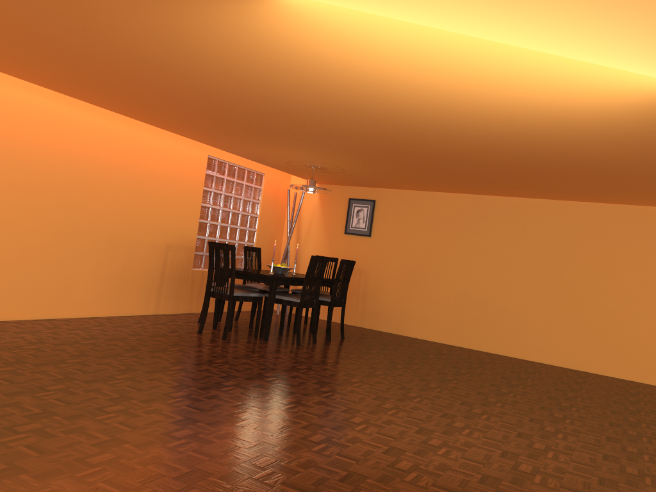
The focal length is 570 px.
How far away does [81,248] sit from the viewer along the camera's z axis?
15.9ft

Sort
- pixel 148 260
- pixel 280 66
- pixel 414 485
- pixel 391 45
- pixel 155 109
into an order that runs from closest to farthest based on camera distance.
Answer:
1. pixel 414 485
2. pixel 391 45
3. pixel 280 66
4. pixel 155 109
5. pixel 148 260

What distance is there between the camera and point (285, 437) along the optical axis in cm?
252

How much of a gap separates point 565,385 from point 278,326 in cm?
284

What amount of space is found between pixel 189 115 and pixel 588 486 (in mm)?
3439

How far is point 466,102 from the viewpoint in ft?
9.79

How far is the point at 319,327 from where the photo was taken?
251 inches

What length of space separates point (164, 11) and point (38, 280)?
3033 mm

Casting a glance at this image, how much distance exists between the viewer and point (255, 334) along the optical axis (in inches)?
199

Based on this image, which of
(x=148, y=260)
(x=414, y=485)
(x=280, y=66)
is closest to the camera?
(x=414, y=485)

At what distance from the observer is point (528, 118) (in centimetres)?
312

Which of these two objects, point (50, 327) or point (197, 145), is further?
point (197, 145)

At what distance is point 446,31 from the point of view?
2122 millimetres

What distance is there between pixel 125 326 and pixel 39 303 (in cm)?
69

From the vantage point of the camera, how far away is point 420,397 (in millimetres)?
3634

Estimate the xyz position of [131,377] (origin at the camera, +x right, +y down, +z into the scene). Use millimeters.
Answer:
(-1097, 736, 3174)

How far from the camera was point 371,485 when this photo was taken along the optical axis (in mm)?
2112

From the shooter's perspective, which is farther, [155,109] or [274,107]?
[155,109]

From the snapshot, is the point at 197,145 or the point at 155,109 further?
the point at 197,145

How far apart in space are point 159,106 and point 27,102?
3.59ft

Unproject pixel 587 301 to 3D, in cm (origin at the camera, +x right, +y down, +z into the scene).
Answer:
(264, 56, 577)

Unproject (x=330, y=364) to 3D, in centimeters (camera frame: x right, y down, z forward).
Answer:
(2, 90, 433)

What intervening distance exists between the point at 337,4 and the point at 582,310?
4793 mm
